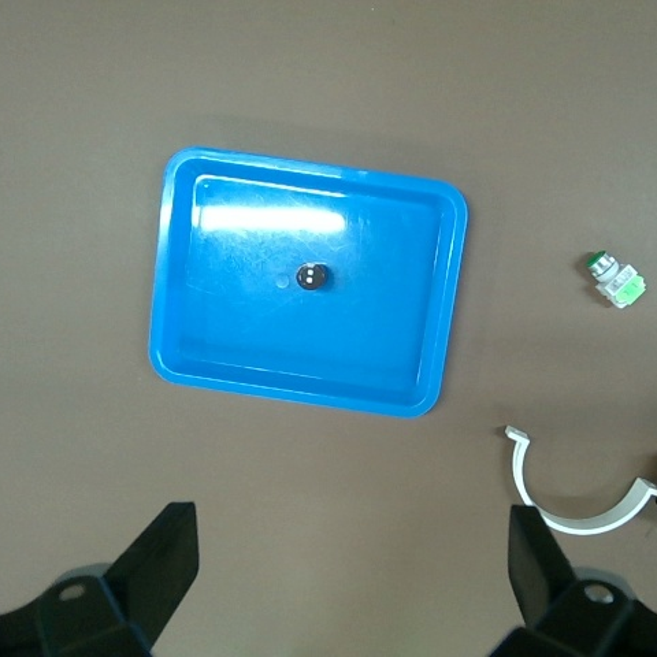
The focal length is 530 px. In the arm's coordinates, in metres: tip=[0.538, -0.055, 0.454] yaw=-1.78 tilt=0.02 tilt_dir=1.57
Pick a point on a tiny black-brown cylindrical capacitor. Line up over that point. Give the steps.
Tiny black-brown cylindrical capacitor: at (312, 275)
Where the gripper would land: (386, 351)
Error right in the picture: about -0.076 m
Error up in the picture: about 0.088 m
Picture right, in the arm's axes = (cos(yaw), sin(yaw)) = (cos(-1.78), sin(-1.78)) = (-0.208, -0.978)
Picture up, in the arm's axes = (-sin(yaw), cos(yaw)) = (0.978, -0.208)
Move = error right * picture right + error up * picture up = -0.076 * (-0.208, -0.978) + 0.088 * (0.978, -0.208) = (0.102, 0.056) m
Goal = tip + move = (0.538, -0.055) + (0.102, 0.056) = (0.640, 0.001) m
Distance to move = sqrt(0.102^2 + 0.056^2) = 0.116 m
Already lined up (within 0.02 m)? 0.116 >= 0.02, so no
